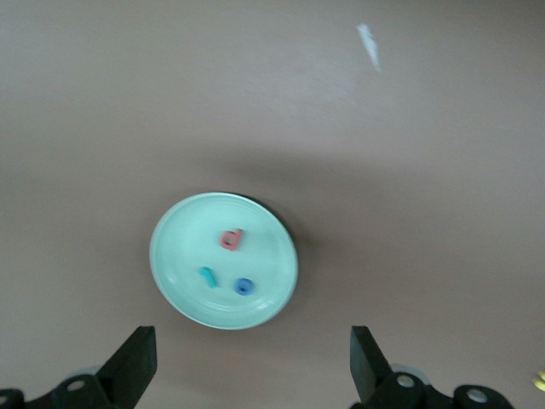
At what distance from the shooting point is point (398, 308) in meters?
0.460

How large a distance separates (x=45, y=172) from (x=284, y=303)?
1.263 feet

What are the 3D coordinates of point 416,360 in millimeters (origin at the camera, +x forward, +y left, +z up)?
(478, -207, -223)

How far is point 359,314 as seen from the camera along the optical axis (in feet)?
1.538

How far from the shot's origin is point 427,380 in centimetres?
48.3

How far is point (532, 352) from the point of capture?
1.492 feet

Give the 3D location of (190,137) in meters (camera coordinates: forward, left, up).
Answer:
(0.430, 0.111, 0.092)

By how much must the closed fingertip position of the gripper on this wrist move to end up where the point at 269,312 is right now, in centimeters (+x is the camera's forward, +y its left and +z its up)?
(29.2, -0.3, -8.2)

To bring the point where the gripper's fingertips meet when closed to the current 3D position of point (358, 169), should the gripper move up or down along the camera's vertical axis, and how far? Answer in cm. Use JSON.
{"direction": "up", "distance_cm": 11.1}

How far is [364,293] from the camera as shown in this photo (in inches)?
18.10

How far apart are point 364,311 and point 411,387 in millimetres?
387

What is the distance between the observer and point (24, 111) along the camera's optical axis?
44.5 cm

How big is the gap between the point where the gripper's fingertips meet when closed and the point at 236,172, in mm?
295

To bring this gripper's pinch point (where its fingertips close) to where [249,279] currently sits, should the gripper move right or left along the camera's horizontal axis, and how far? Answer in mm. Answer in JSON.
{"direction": "left", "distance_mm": 25}

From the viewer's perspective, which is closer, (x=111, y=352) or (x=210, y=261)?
(x=210, y=261)

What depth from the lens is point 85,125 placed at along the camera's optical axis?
0.440 meters

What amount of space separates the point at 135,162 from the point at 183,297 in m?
0.202

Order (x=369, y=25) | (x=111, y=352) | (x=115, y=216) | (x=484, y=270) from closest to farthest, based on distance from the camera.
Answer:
(x=369, y=25)
(x=484, y=270)
(x=115, y=216)
(x=111, y=352)

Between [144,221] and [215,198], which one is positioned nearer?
[215,198]

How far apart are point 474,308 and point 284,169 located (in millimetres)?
322

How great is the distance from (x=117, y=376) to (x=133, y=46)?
41.1 cm

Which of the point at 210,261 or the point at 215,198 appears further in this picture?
the point at 210,261

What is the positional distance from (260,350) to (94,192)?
336 millimetres

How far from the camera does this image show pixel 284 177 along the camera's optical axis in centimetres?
43.0

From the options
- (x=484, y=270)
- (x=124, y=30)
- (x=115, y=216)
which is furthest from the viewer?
(x=115, y=216)

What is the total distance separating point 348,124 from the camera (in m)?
0.405

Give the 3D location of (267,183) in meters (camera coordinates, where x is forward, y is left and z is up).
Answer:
(0.435, 0.010, 0.032)
